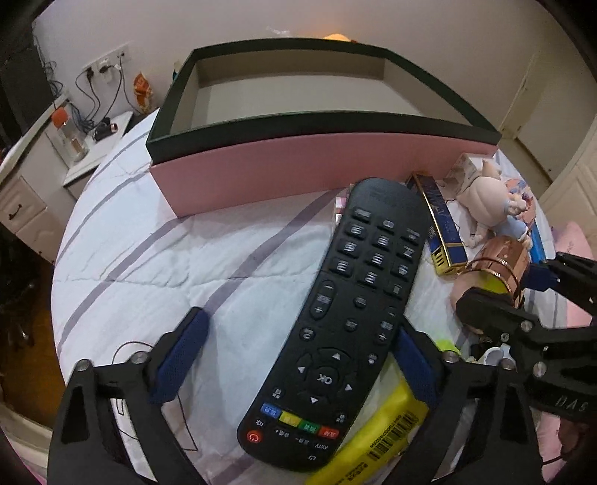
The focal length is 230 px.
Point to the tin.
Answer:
[500,261]

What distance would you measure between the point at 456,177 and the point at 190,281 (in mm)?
214

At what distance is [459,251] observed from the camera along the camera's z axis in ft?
0.394

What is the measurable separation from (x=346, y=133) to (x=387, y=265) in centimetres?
7.3

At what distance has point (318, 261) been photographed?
125mm

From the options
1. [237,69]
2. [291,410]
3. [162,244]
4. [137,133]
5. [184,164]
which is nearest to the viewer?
[291,410]

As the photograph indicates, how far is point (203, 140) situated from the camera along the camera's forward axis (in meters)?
0.097

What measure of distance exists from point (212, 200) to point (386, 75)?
330 mm

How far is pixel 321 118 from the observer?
0.103 m

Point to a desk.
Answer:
(22, 209)

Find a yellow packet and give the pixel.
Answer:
(384,440)

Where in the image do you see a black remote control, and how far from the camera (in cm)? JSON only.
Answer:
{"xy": [347, 317], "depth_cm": 8.9}

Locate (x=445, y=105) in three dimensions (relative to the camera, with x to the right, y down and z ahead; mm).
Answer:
(176, -161, 184)

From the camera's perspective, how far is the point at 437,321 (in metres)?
0.110

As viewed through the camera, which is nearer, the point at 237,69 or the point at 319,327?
the point at 319,327

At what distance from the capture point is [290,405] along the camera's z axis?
0.078 metres

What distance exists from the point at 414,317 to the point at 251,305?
89 mm

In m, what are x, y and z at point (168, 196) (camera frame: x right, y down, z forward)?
(-0.073, -0.029, 0.119)

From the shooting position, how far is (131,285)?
11.0 cm

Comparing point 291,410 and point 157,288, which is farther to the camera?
point 157,288

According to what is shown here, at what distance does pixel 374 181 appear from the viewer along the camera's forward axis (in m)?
0.109
